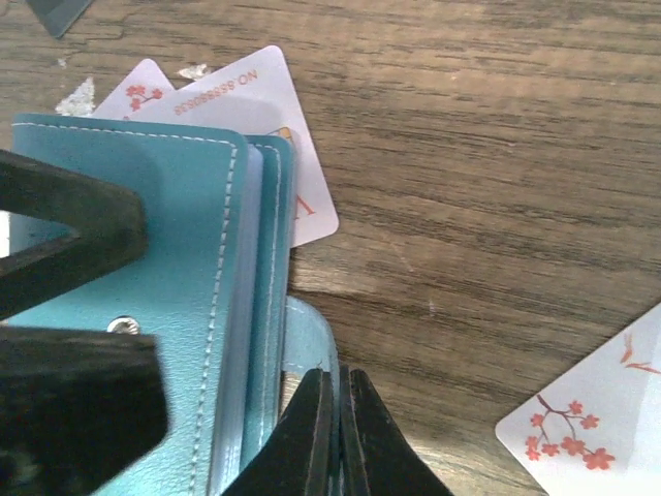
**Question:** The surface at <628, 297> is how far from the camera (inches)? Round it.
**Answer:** 4 inches

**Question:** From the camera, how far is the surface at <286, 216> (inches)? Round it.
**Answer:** 4 inches

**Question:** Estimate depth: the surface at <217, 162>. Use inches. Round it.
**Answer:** 4 inches

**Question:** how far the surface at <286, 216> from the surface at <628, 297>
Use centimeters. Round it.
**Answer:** 9 centimeters

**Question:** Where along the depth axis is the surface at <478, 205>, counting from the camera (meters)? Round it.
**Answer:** 0.10 meters

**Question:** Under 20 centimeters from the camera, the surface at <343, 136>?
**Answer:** yep

